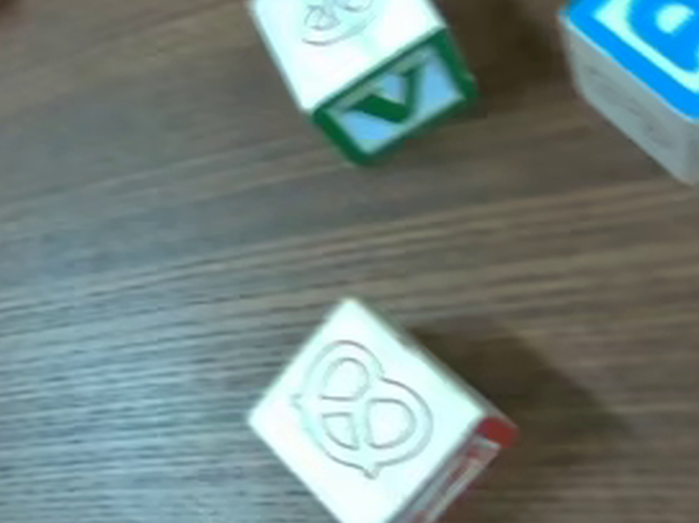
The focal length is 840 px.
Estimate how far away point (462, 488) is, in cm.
15.3
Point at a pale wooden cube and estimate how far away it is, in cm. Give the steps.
Pixel: (385, 436)
Opposite edges: (312, 494), (438, 361)
Size in the image = √((438 - 312)² + (494 - 361)²) = 183 px
Real size ≈ 3.0 cm
Depth = focal length · real size / size in the image = 840 · 3.0 / 183 = 13.8 cm
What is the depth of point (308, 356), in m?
0.145
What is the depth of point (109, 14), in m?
0.239
